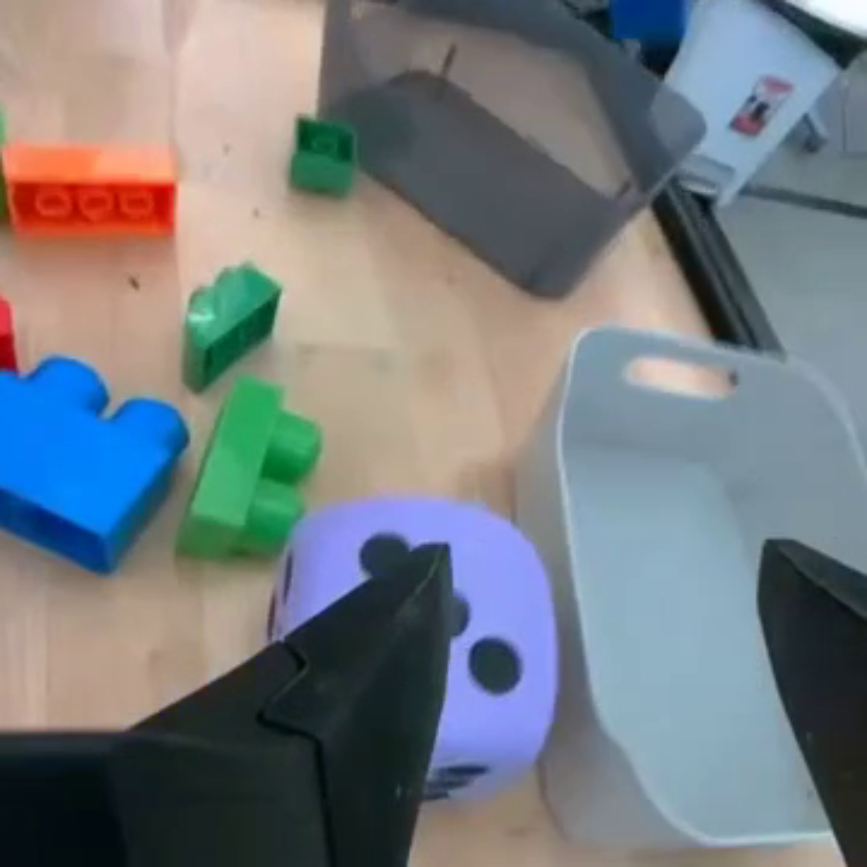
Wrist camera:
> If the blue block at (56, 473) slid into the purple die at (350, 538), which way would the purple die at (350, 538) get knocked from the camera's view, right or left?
Right.
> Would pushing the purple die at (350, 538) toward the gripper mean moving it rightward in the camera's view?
Yes.
